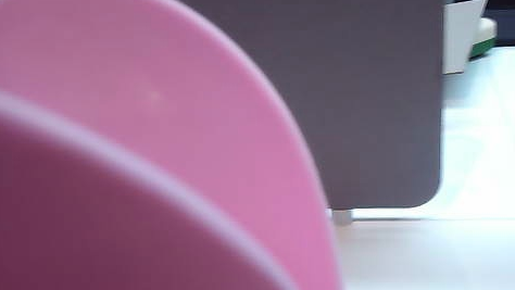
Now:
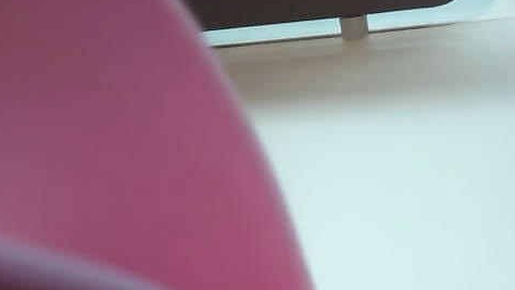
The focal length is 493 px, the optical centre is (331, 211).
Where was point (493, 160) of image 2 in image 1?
out of view
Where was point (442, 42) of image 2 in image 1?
[412, 235]
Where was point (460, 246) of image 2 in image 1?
out of view
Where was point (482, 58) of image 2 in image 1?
[444, 253]
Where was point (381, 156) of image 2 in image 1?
out of view
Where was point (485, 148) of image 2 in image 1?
out of view
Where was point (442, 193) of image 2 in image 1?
out of view
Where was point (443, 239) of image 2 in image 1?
out of view
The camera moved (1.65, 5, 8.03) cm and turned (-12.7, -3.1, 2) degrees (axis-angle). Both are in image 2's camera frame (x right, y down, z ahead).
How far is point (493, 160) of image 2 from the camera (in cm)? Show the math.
In image 1: out of view, so can't triangulate
Estimated depth ≈ 30.2 cm
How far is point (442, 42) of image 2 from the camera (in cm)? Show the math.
In image 1: (412, 235)
Lens distortion: small
With the camera's turn undone = (412, 235) rotated by (12.7, 3.1, -2) degrees = (440, 121)
Parallax in y = 121 − 42 = 79 px
Pixels from centre = 121 − 211 = -90 px
Depth = (focal length × move down − pixels from centre × move ahead) ÷ parallax = (493 × 5 − (-90) × 8.03) ÷ 79 = (2465 − (-722.7)) ÷ 79 = 3187.7 ÷ 79 = 40.4 cm
